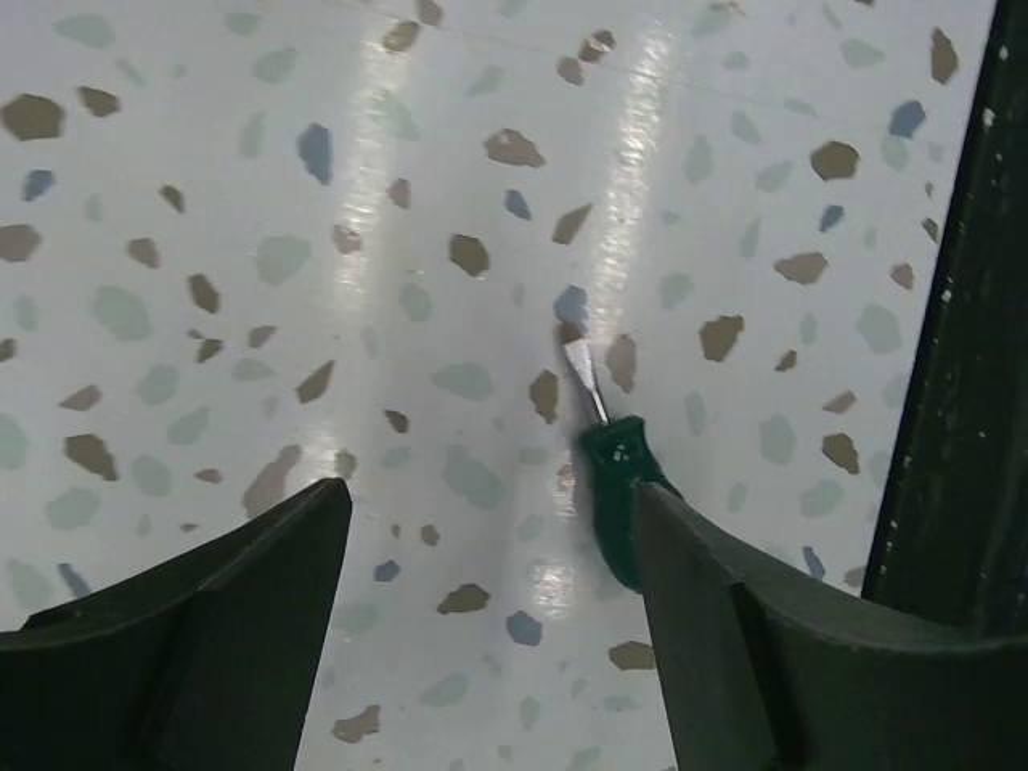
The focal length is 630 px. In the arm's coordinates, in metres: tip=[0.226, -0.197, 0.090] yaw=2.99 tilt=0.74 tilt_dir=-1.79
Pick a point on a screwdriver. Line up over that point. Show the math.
Screwdriver: at (619, 484)
Spot straight below the gripper: (484, 435)
Offset right in the image ≈ 0.045 m
Offset up in the image ≈ -0.013 m
Image right, in the arm's axes = (cos(yaw), sin(yaw)) = (cos(2.99), sin(2.99)) = (-0.989, 0.151)
Image up, in the arm's axes = (-sin(yaw), cos(yaw)) = (-0.151, -0.989)
Move = offset right × image right + offset up × image up = 0.045 × (-0.989, 0.151) + (-0.013) × (-0.151, -0.989) = (-0.043, 0.020) m
New position = tip + move = (0.226, -0.197) + (-0.043, 0.020) = (0.183, -0.177) m
Length of the move = √((-0.043)² + 0.020²) = 0.047 m
Lined up already (within 0.02 m)? 0.047 ≥ 0.02, so no
